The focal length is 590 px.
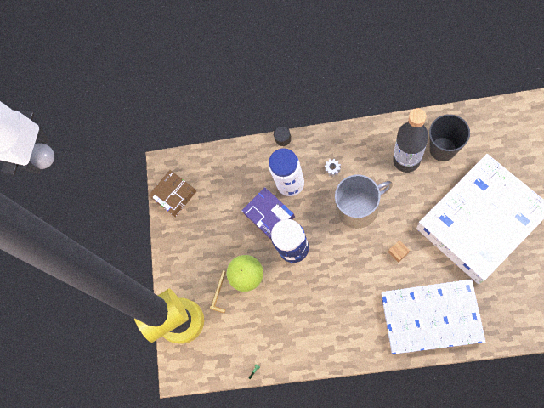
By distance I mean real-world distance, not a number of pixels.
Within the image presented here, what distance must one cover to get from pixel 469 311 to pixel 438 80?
1366 mm

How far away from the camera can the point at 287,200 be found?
1294 millimetres

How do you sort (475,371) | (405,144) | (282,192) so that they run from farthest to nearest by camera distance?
1. (475,371)
2. (282,192)
3. (405,144)

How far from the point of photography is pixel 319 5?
246.0 centimetres

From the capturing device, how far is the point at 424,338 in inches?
45.27

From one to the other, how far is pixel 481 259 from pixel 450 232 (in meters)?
0.08

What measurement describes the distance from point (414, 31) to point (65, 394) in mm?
1945

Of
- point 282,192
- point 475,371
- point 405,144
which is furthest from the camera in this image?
point 475,371

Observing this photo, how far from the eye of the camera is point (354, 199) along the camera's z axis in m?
1.27

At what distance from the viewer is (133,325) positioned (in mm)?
2199

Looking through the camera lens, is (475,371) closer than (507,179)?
No

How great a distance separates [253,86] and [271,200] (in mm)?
1229

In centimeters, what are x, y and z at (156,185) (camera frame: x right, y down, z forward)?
(-25.8, -4.1, 131.7)

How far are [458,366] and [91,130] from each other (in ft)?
5.56

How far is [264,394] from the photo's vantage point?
2.07 meters

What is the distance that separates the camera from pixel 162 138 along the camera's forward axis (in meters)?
2.39

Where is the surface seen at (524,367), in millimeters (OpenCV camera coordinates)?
(852, 551, 1979)

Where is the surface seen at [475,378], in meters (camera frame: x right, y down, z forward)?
(0.690, 0.592, 1.990)

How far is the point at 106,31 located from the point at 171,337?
69.95 inches

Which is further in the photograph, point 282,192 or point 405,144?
point 282,192

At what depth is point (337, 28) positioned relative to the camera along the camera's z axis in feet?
7.94

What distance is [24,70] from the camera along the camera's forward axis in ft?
8.44
